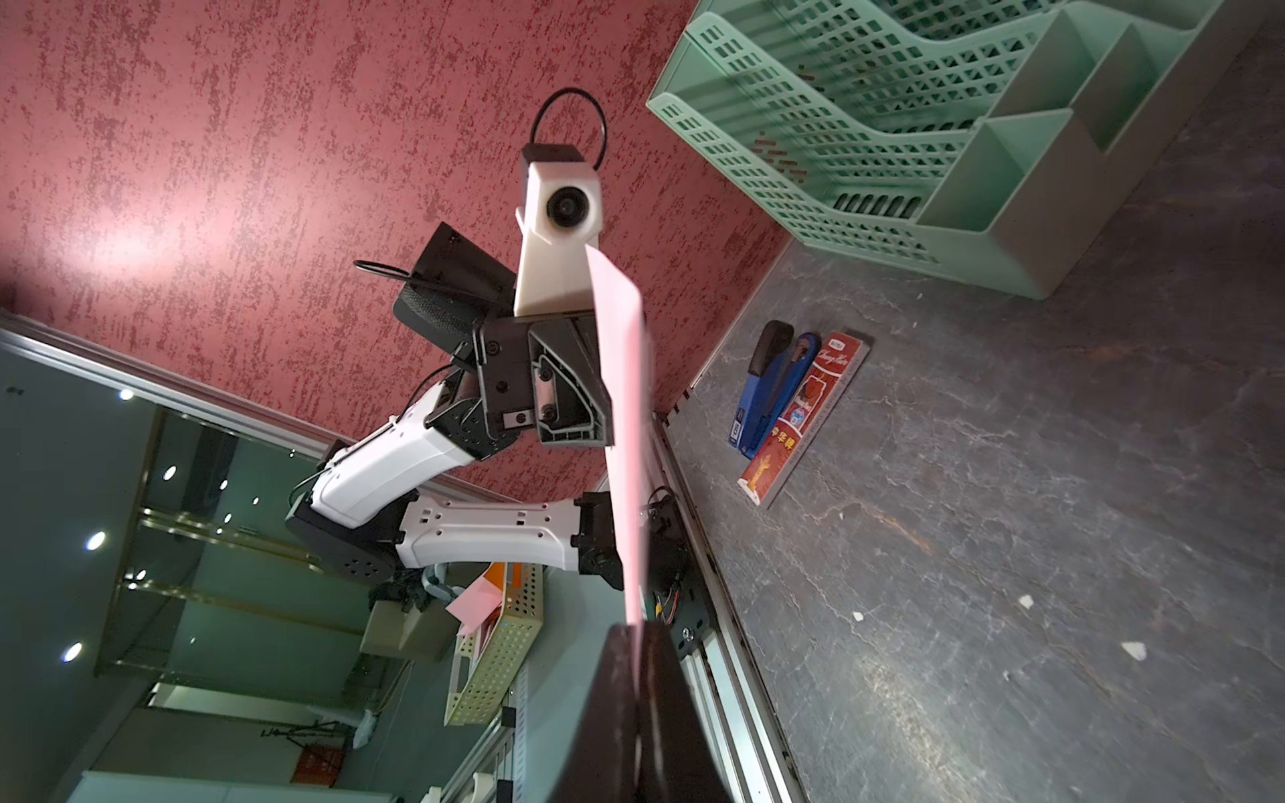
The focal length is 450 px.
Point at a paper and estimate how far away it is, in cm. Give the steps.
Pixel: (479, 600)
Endpoints: (459, 620), (495, 586)
Span in the image = √((495 - 459)² + (620 - 586)²) = 50 px
Actual span ≈ 9.4 cm
Depth = focal length × actual span / span in the image = 450 × 9.4 / 50 = 84.6 cm
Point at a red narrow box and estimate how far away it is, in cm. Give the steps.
Pixel: (840, 355)
Endpoints: (752, 499), (853, 336)
Span in the image = √((853 - 752)² + (499 - 336)²) = 192 px
Actual span ≈ 19.3 cm
Depth = focal length × actual span / span in the image = 450 × 19.3 / 192 = 45.2 cm
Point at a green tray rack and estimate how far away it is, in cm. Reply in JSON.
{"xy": [1099, 65], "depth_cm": 30.4}
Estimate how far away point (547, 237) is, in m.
0.22
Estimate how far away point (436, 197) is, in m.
0.63
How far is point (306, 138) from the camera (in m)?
0.57
